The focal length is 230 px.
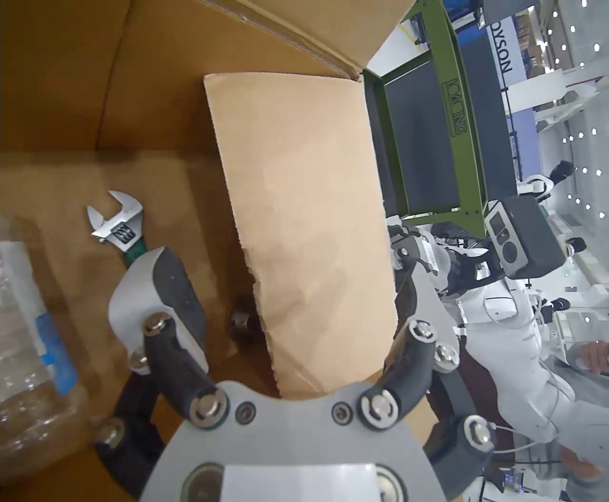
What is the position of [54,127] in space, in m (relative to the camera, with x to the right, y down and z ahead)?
(-0.150, -0.078, 0.128)

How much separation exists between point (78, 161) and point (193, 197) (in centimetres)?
9.2

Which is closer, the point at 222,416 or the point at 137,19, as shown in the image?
the point at 222,416

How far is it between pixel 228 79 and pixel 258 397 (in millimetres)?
161

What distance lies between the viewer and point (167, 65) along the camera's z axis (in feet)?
0.37

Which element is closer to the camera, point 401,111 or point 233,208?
point 233,208

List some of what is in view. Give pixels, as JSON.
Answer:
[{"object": "clear plastic bottle", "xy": [28, 333]}]

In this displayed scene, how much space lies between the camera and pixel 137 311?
77mm

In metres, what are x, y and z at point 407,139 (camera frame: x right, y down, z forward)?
(0.528, -0.538, 1.059)

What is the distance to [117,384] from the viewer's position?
17.5 cm

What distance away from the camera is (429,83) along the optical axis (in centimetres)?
92.5

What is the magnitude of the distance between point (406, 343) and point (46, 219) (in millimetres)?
234

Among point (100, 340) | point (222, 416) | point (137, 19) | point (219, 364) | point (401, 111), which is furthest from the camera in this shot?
point (401, 111)

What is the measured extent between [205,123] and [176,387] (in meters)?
0.19

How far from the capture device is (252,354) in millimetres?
247

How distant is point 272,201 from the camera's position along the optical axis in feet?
0.48

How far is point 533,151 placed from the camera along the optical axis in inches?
85.63

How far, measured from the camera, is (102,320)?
171mm
